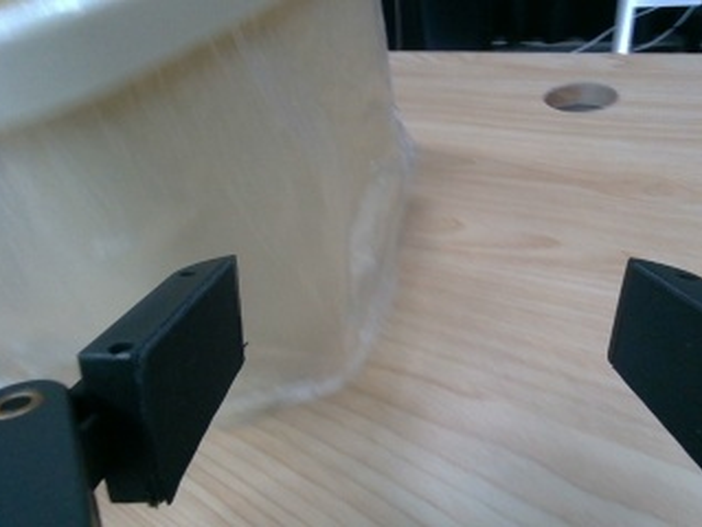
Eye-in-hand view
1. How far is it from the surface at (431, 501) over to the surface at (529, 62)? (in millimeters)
372 mm
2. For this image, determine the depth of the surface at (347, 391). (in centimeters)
19.1 cm
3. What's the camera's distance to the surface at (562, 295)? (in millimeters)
202 mm
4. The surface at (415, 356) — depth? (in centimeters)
19.6 cm
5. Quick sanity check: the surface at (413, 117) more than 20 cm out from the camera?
yes
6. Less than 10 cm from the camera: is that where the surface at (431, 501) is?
no
